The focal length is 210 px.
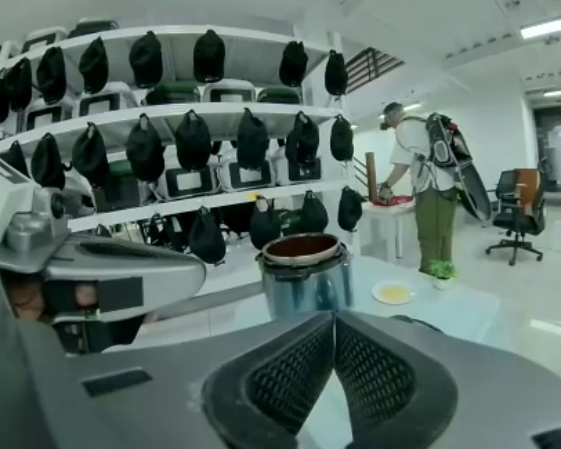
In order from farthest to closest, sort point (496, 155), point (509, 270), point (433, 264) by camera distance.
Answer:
point (496, 155), point (509, 270), point (433, 264)

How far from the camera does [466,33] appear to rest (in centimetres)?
135.1

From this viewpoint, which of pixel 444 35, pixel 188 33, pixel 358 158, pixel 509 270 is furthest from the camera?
pixel 358 158

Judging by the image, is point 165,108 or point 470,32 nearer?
point 165,108

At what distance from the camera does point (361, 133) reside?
4.90m

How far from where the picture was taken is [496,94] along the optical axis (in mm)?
2068

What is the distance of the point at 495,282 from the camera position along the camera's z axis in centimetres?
124.5

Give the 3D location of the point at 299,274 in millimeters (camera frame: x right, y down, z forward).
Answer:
(40, 115, 477)

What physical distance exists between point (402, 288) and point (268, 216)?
641mm

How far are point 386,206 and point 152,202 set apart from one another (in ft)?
5.53

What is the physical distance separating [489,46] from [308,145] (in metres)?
3.40

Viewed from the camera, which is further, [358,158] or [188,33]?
[358,158]

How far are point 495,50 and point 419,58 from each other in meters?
1.17

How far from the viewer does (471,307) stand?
1.354 ft

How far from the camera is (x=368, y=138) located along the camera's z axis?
187.25 inches

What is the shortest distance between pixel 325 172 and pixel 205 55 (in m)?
0.97

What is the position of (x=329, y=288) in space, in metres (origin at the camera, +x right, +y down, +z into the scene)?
(0.117, 0.160, 0.500)

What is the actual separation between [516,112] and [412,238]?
3397 mm

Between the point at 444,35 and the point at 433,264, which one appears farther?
the point at 444,35

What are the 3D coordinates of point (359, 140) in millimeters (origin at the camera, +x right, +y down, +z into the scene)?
(2051, -2263, 4988)

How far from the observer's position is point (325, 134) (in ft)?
4.39

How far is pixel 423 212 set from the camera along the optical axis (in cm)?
126.1

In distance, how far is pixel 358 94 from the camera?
13.956 ft
